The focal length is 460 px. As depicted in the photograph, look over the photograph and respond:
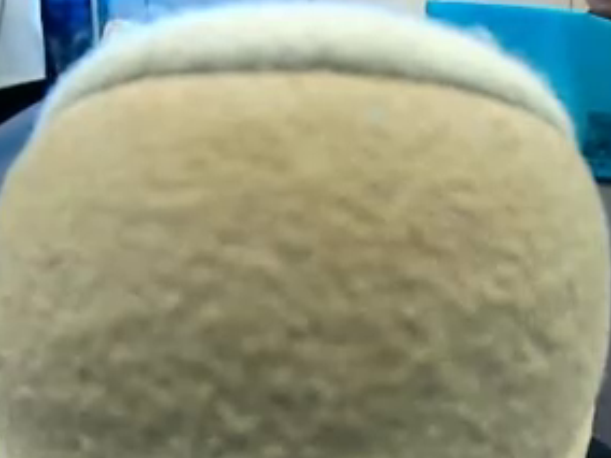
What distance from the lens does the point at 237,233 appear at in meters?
0.041

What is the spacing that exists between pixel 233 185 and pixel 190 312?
1.2cm

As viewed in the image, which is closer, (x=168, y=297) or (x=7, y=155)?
(x=168, y=297)

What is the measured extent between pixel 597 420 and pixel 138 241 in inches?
6.52

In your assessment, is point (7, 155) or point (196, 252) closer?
point (196, 252)

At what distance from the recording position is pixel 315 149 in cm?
4.3

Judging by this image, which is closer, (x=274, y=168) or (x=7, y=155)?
(x=274, y=168)

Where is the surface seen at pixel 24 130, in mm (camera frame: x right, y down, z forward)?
(-373, -137, 512)

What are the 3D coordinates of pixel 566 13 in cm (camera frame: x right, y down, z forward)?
(21.3, -17.7, 29.5)

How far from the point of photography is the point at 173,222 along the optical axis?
41 mm

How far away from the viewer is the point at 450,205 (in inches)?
1.67

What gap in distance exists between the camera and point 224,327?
40 millimetres

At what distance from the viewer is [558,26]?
0.309 metres

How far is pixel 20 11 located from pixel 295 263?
1245 millimetres

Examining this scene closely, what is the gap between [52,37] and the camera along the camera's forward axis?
5.788 feet

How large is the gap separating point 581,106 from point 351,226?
0.361m

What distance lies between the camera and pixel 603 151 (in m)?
0.328

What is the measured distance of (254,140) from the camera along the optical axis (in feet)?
0.141

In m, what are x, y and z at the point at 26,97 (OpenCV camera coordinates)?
(-0.700, -0.341, 0.957)
